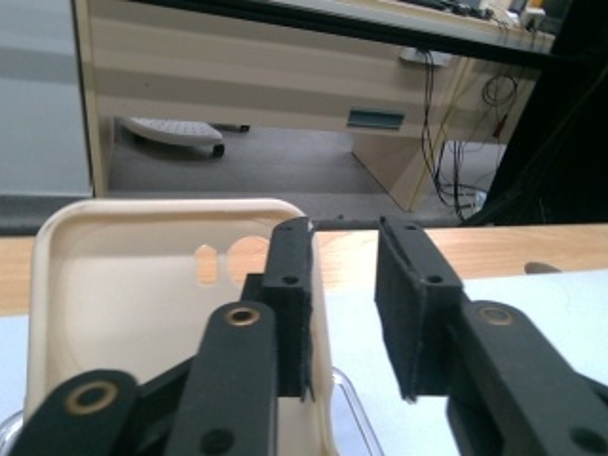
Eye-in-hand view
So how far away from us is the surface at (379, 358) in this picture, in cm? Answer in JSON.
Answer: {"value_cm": 24.5}
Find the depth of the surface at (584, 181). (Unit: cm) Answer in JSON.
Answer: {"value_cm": 134.0}
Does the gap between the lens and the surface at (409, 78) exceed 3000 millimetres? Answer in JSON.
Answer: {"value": false}
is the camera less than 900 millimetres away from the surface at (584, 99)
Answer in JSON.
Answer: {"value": false}
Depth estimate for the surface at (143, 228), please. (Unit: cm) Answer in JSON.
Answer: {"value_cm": 12.5}
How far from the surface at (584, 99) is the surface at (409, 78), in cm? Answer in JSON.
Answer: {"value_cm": 51.5}
